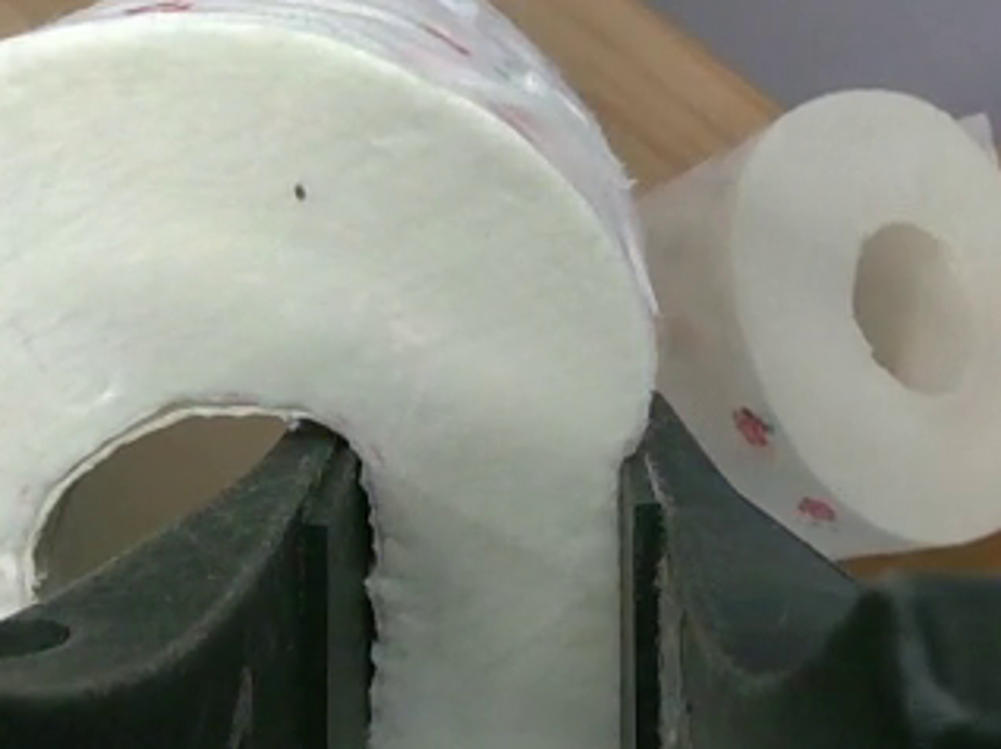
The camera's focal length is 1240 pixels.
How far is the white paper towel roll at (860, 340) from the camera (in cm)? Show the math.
Real size ~ 10.6 cm
Edge pixels: (831, 94), (886, 551)
Apparent size = sqrt((886 - 831)**2 + (551 - 94)**2) = 460 px
Distance from the camera = focal length * real size / apparent size = 1240 * 10.6 / 460 = 28.6 cm
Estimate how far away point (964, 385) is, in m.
0.286
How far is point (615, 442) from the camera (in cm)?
11.9
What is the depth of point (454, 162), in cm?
10.9
